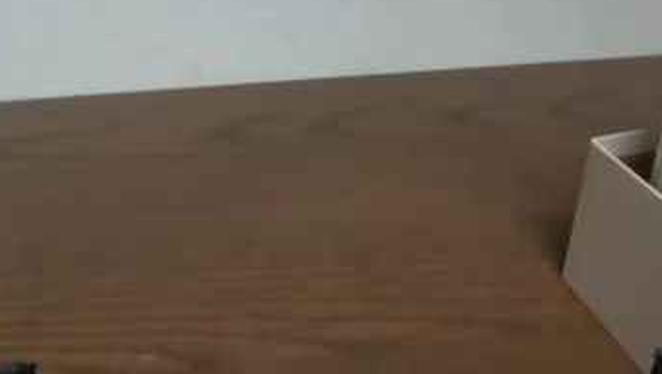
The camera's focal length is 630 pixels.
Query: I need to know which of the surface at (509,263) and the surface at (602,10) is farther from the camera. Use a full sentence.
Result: Comparing the surface at (602,10) and the surface at (509,263), the more distant object is the surface at (602,10).
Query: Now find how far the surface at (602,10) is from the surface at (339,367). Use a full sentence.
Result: The actual distance between the surface at (339,367) and the surface at (602,10) is close to 47.6 centimetres.
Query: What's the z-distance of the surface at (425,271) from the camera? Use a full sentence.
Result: The image puts the surface at (425,271) at a depth of 37.7 centimetres.
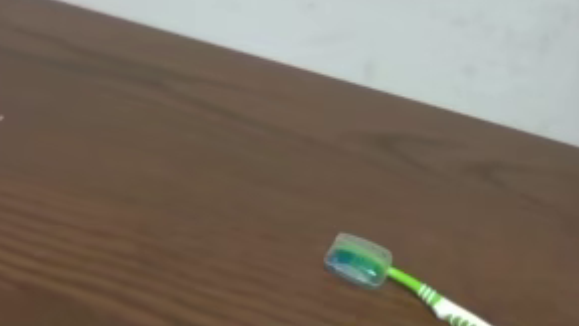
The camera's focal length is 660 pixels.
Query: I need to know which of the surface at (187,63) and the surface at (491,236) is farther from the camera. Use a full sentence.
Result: Comparing the surface at (491,236) and the surface at (187,63), the more distant object is the surface at (187,63).
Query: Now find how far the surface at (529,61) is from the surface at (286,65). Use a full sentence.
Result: The actual distance between the surface at (286,65) and the surface at (529,61) is close to 22.3 centimetres.
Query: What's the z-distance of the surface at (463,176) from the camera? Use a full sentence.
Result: The image puts the surface at (463,176) at a depth of 50.1 centimetres.
